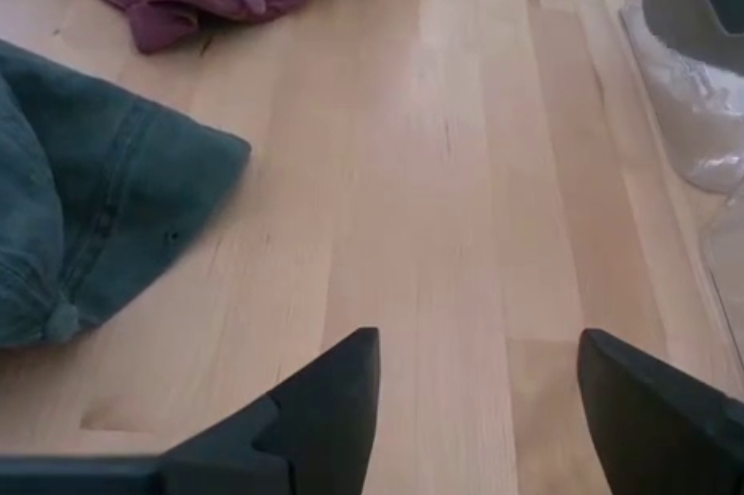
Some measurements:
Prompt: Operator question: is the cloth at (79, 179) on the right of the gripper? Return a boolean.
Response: false

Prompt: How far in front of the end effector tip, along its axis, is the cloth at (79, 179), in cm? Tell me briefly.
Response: The gripper's remaining advance to be level with the cloth at (79, 179) is 15.7 centimetres.

